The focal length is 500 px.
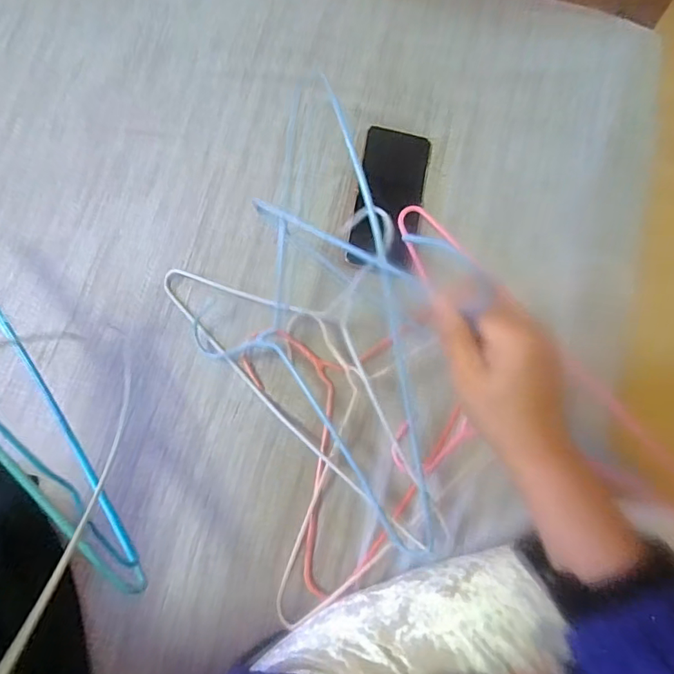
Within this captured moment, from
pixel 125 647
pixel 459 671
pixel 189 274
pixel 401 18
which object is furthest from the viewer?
pixel 401 18

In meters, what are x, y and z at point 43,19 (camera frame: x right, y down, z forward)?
(-0.356, -0.386, 0.605)

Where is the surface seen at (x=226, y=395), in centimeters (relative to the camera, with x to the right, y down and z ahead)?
(-11.1, 5.9, 50.1)

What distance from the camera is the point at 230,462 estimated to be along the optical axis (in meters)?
0.48

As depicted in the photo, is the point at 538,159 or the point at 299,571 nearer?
the point at 299,571

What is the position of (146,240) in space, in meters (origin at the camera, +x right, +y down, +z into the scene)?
(-0.210, -0.107, 0.549)

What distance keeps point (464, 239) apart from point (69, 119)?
1.583 ft

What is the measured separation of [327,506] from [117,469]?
208 mm

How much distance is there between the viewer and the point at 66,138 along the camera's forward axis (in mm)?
586

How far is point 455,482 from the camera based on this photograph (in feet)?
1.62

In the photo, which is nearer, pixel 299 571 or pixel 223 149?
pixel 299 571

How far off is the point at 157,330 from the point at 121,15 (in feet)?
1.32

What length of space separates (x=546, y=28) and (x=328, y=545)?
641mm

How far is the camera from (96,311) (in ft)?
1.74

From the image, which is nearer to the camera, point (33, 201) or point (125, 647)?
point (125, 647)

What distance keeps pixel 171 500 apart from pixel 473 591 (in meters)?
0.28

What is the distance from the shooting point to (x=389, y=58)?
1.933ft

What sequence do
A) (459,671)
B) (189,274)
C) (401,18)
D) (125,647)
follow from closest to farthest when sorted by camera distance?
(459,671), (125,647), (189,274), (401,18)

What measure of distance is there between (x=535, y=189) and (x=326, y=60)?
285 mm

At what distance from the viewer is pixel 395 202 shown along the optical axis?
54.4cm

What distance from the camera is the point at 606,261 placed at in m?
0.55

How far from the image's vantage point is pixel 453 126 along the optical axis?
0.58 meters

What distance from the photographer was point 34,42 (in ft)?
1.95
